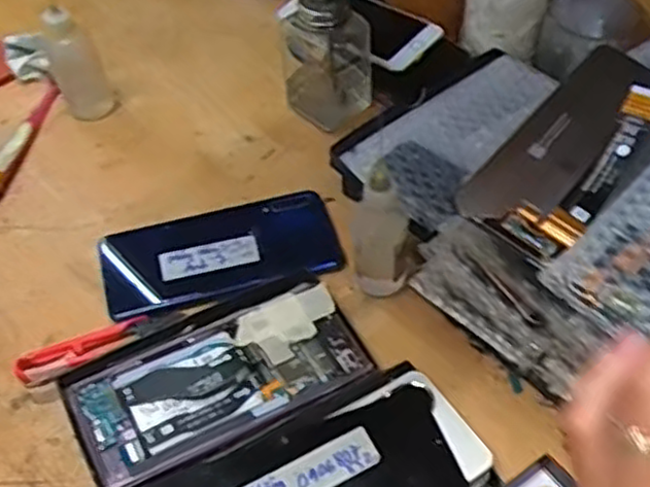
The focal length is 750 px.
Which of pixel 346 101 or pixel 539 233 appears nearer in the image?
pixel 539 233

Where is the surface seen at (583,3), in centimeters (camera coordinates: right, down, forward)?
(19.2, -17.8, 55.1)

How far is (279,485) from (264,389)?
0.061 metres

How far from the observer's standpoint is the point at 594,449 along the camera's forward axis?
9.91 inches

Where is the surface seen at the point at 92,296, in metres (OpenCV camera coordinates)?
(-0.149, 0.035, 0.497)

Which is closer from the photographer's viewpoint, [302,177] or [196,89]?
[302,177]

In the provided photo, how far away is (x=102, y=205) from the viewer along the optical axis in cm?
54.9

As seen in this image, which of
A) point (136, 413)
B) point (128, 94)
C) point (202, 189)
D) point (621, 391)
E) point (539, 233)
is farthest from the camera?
point (128, 94)

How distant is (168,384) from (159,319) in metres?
0.061

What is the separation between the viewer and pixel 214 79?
0.639 metres

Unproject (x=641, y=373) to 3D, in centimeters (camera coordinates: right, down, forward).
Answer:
(11.0, 4.5, 24.7)

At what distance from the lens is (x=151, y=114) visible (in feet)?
2.038

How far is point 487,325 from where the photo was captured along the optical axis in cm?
43.6

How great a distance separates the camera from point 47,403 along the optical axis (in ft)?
1.478

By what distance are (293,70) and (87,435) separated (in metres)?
0.325

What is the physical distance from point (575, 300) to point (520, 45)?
0.337m

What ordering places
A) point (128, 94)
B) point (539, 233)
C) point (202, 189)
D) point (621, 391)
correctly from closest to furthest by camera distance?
point (621, 391) < point (539, 233) < point (202, 189) < point (128, 94)

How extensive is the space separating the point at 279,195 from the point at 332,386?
17.1cm

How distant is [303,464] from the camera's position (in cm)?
39.9

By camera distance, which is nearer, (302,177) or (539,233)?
(539,233)

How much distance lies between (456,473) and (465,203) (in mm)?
149

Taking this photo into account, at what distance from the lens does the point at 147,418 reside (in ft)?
1.385

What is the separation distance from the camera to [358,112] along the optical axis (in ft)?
2.000
